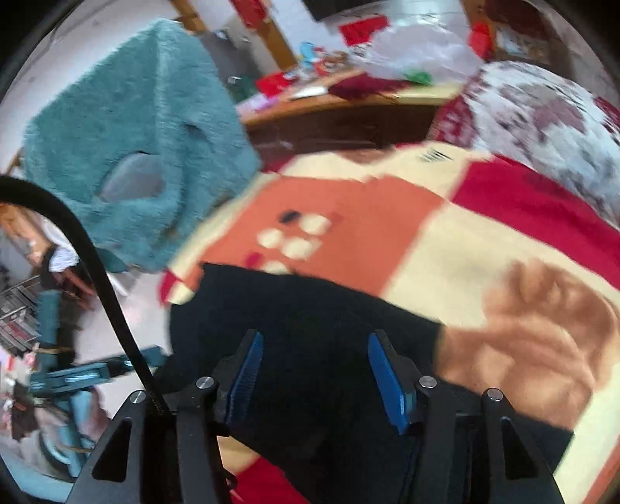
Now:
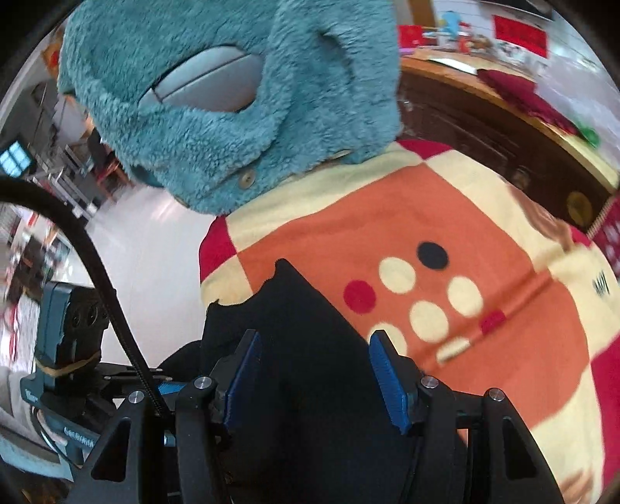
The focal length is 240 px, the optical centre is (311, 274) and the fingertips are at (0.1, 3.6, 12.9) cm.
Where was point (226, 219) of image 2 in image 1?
[167, 265]
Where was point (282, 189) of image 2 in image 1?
[196, 231]
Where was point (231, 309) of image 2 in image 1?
[187, 308]
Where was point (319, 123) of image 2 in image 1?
[204, 181]
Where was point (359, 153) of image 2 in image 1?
[235, 190]
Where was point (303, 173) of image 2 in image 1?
[205, 217]
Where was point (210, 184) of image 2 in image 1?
[152, 246]
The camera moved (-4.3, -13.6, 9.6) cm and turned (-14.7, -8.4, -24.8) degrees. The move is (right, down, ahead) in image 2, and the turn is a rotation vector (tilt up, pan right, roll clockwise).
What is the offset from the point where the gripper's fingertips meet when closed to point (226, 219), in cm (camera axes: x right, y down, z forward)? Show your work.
Match in image 1: (167, 265)
Lens distortion: too large to triangulate
Estimated depth: about 28.8 cm
Right of the camera: about -10.9 cm
Down from the camera: about -7.1 cm
Offset = (right, down, depth) - fingertips = (-10.9, -7.1, 28.8) - (0.1, 3.6, 12.9) = (-11.0, -10.7, 15.9) cm
Between the fingers? no
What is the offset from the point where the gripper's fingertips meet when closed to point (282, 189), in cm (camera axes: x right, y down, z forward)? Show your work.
Match in image 1: (196, 231)
Lens distortion: too large to triangulate
Estimated depth: about 28.2 cm
Right of the camera: about -3.5 cm
Down from the camera: about -10.6 cm
Offset = (right, down, depth) - fingertips = (-3.5, -10.6, 28.2) - (0.1, 3.6, 12.9) = (-3.6, -14.2, 15.3) cm
Between the fingers? no
